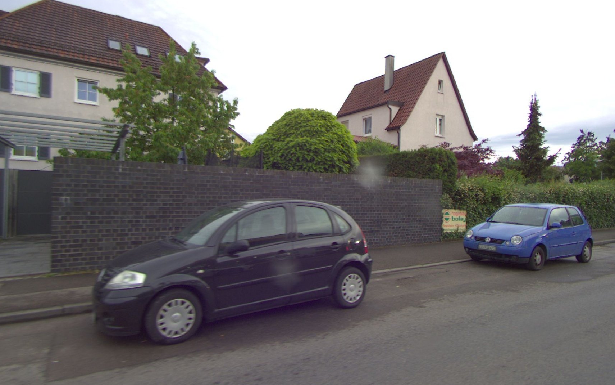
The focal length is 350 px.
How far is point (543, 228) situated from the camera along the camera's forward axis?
836 cm

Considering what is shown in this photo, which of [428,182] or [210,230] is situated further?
[428,182]

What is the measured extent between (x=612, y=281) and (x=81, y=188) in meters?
10.0

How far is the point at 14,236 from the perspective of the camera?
9.02 metres

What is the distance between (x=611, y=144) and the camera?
2601cm

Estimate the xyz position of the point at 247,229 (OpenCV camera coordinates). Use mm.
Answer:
(-989, 594, 5805)

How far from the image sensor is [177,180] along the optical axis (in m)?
7.17

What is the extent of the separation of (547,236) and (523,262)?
857 millimetres

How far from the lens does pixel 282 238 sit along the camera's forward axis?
459 centimetres

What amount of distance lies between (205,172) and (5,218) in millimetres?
6733

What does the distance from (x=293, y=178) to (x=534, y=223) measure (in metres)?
5.71

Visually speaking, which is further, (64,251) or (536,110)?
(536,110)

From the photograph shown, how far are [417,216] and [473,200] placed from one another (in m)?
2.89

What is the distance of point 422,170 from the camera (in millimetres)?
11931

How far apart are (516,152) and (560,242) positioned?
12.3m

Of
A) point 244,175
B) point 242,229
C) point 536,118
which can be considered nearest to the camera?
point 242,229

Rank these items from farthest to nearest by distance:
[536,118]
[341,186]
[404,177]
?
[536,118]
[404,177]
[341,186]

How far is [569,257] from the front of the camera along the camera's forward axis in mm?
9115

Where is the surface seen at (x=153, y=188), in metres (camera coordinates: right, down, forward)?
(-3.06, -0.08, 6.96)

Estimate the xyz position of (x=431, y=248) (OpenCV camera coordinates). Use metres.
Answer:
(3.45, 1.48, 9.96)

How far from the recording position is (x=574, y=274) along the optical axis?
7291 mm

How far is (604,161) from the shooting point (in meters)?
27.0

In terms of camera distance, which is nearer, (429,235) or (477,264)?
(477,264)
